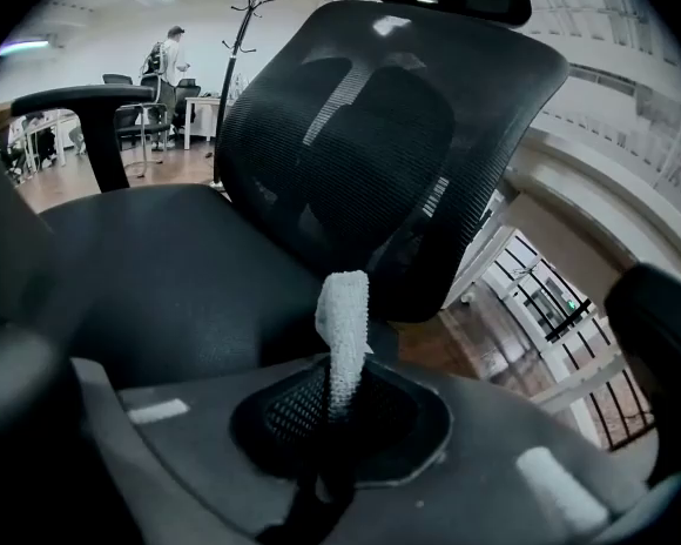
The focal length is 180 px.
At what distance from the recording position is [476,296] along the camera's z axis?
1.299 m

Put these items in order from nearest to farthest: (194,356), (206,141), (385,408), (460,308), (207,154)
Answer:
(385,408), (194,356), (460,308), (207,154), (206,141)

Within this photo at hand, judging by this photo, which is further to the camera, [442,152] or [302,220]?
[302,220]

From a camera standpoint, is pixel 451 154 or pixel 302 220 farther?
pixel 302 220

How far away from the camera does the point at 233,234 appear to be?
0.785 ft

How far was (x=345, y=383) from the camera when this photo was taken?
81 mm

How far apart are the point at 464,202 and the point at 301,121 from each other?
0.233 meters

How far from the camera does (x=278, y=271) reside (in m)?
0.222

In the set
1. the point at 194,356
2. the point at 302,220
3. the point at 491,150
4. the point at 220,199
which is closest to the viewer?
the point at 194,356

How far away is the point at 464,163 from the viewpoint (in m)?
0.138

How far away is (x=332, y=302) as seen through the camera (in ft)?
0.315

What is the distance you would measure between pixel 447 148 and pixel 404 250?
12.1 cm

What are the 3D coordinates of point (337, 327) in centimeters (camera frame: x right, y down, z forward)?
(-0.2, 2.8, 8.9)

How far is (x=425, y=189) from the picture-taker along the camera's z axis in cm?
16.0

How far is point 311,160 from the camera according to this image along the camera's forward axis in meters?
0.206

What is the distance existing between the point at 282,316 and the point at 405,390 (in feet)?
0.450

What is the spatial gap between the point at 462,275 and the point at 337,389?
3.226 ft

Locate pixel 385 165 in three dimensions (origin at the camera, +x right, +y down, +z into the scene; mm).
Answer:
(49, -118, 172)

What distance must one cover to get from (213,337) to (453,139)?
29.3 cm

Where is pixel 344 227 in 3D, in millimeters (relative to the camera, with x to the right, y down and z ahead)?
(5, -56, 216)

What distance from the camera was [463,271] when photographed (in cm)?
80.6

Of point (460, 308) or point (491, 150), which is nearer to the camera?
point (491, 150)

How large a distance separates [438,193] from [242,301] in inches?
8.82
